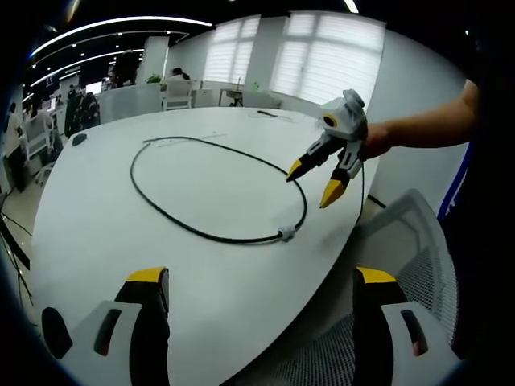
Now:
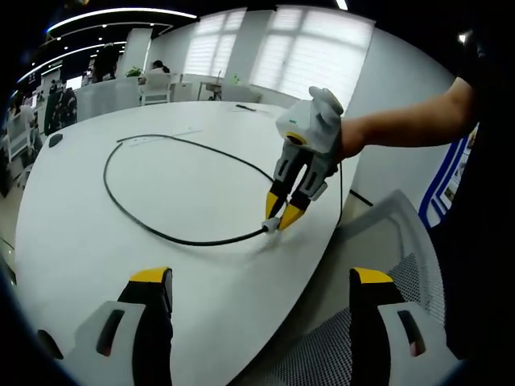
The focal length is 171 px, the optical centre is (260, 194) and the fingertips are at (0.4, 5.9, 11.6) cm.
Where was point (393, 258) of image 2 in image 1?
[410, 252]
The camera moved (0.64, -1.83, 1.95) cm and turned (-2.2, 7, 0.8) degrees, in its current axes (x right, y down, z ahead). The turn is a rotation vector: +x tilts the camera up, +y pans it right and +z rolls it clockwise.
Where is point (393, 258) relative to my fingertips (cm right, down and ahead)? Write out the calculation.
Match in image 1: (410, 252)
Lens distortion: large, but it mostly cancels out here
Corrected for the turn = (410, 252) rotated by (2.2, -7, -0.8) degrees = (376, 238)
Parallax in y = 238 - 258 = -20 px
Pixels from centre = 238 - 194 = 44 px
Depth = (focal length * move down - pixels from centre * move ahead) / parallax = (171 * (-1.83) - 44 * 1.95) / (-20) = (-312.93 - 85.8) / (-20) = -398.73 / (-20) = 19.9 cm
Right of the camera ≈ 21.8 cm
Down from the camera ≈ 10.4 cm
Offset = (right, down, depth) - fingertips = (21.8, 10.4, 19.9) - (0.4, 5.9, 11.6) = (21.4, 4.5, 8.3) cm
Between the fingers? no
